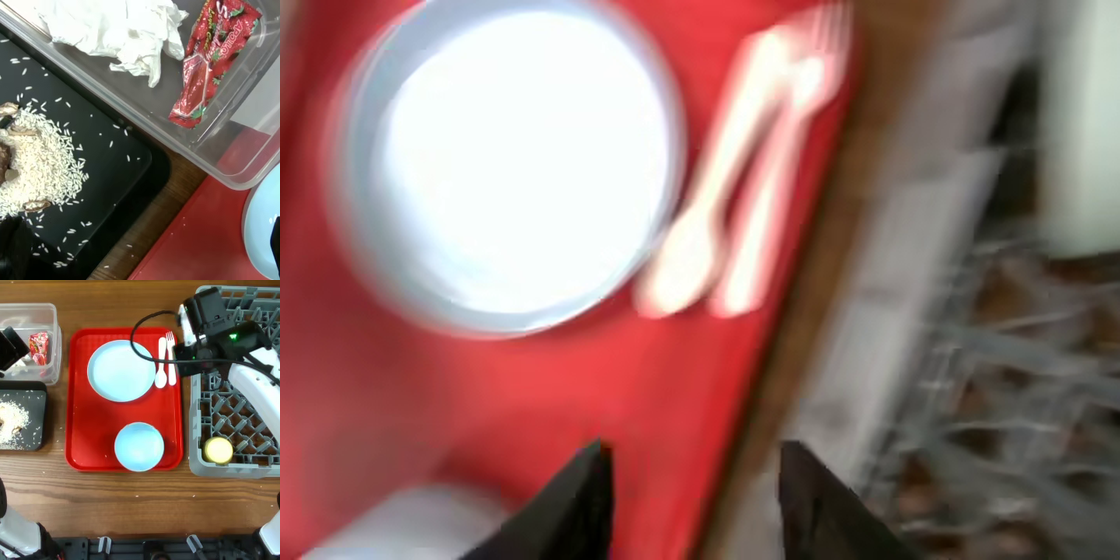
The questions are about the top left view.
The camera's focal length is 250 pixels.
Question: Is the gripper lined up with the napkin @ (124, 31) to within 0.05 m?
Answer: No

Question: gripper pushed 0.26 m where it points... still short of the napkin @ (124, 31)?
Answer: No

